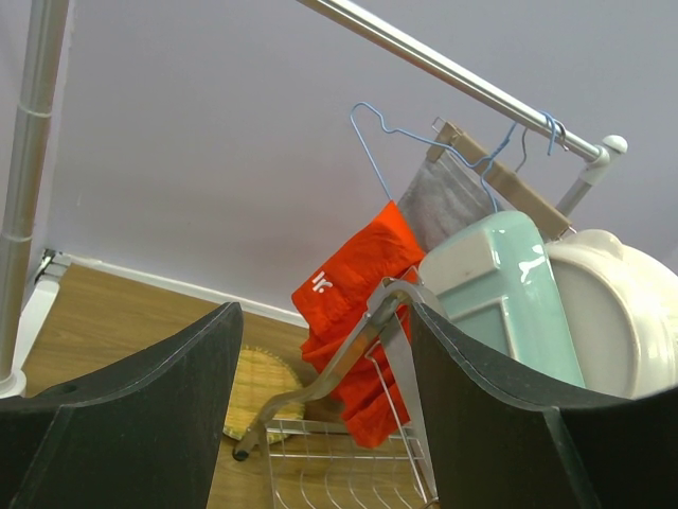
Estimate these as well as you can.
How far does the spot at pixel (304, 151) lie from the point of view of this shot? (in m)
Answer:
Depth: 0.689 meters.
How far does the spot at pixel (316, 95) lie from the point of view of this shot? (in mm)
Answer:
Looks like 638 millimeters.
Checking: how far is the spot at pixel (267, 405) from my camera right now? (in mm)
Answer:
It's 526 millimeters away.
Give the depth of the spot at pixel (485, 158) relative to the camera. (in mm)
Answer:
522 millimeters, roughly.
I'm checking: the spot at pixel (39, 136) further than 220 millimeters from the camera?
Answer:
Yep.
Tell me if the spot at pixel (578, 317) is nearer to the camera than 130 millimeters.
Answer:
Nope.
